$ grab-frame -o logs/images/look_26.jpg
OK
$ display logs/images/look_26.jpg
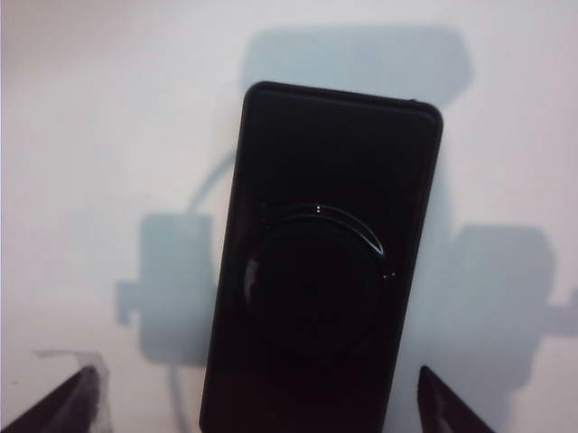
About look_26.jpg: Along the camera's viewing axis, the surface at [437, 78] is 154 mm out.
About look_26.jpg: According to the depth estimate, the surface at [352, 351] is 154 mm from the camera.
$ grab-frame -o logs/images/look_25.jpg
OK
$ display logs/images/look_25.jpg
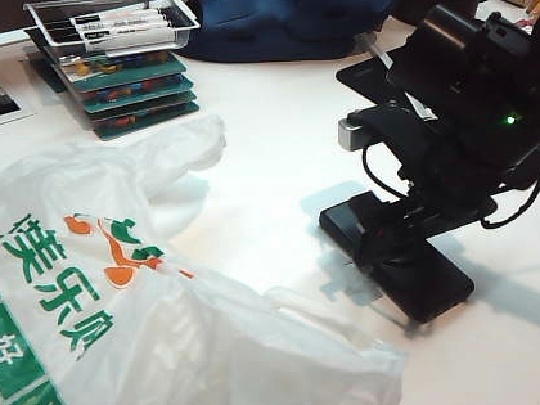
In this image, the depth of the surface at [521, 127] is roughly 391 mm.
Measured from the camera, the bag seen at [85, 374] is 259 mm away.
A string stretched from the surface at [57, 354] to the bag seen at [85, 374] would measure 31 mm.
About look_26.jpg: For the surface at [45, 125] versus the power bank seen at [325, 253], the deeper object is the surface at [45, 125].
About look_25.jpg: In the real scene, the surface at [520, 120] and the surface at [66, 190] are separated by 293 mm, point to point.
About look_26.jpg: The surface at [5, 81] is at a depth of 176 mm.
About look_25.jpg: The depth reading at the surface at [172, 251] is 347 mm.
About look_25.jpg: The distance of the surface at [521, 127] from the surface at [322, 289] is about 210 mm.
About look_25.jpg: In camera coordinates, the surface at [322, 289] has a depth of 511 mm.
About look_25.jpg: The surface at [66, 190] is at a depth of 348 mm.
